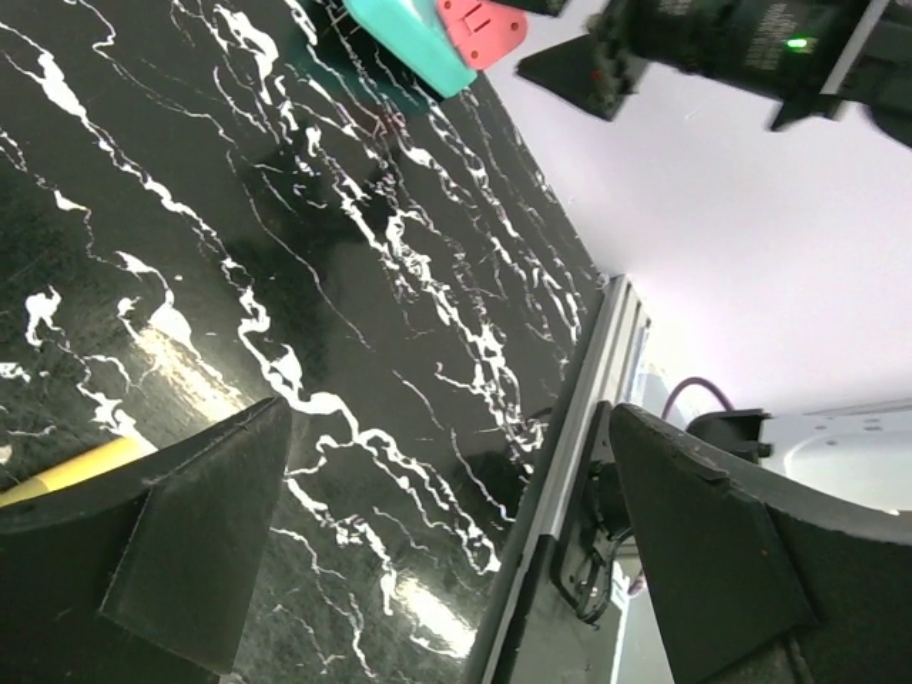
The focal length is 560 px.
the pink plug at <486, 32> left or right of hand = right
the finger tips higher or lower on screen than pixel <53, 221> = lower
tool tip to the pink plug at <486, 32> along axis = 374 millimeters
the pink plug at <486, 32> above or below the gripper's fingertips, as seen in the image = above
